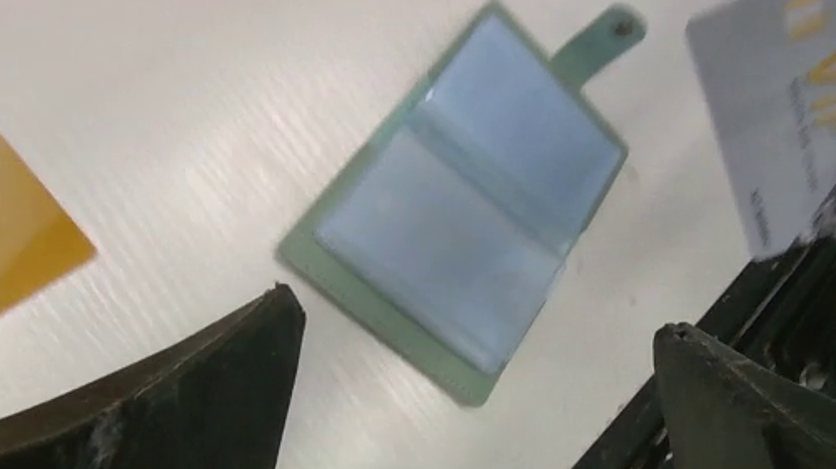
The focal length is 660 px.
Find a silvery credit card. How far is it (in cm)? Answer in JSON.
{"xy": [826, 60], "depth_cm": 15.5}
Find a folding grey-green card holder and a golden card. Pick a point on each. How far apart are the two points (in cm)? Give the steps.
Folding grey-green card holder: pixel (444, 231), depth ≈ 26.9 cm
Golden card: pixel (22, 241), depth ≈ 20.2 cm
Gap across the image ≈ 12.7 cm
Depth gap = 26.9 - 20.2 = 6.7 cm
Distance = √(gap across the image² + depth gap²) = √(12.7² + 6.7²) = 14.4 cm
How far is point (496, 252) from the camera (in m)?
0.281
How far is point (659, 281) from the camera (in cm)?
34.1
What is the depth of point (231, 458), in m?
0.113
